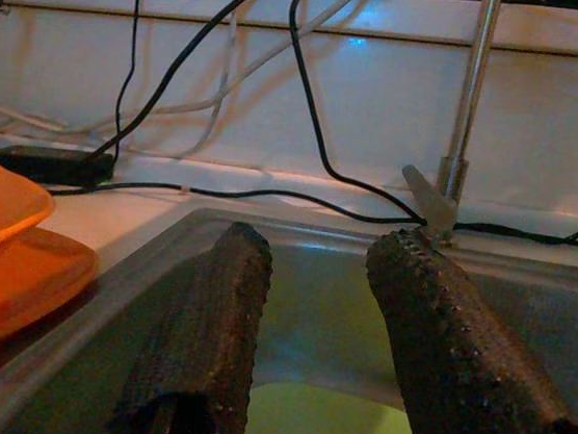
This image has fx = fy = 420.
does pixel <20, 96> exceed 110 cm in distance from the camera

No

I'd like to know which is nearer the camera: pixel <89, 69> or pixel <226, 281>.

Looking at pixel <89, 69> and pixel <226, 281>, what sits nearer the lens is pixel <226, 281>.

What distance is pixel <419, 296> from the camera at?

Looking through the camera, pixel <419, 296> is about 7.7 cm away.

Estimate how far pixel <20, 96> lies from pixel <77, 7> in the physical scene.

The segment joining pixel <77, 7> and pixel <20, 96> has a length of 13.8 cm.

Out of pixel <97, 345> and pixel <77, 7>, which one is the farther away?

From the camera's viewpoint, the farther of pixel <97, 345> and pixel <77, 7> is pixel <77, 7>.

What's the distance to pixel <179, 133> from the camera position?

Pixel <179, 133> lies at roughly 48.3 cm from the camera.

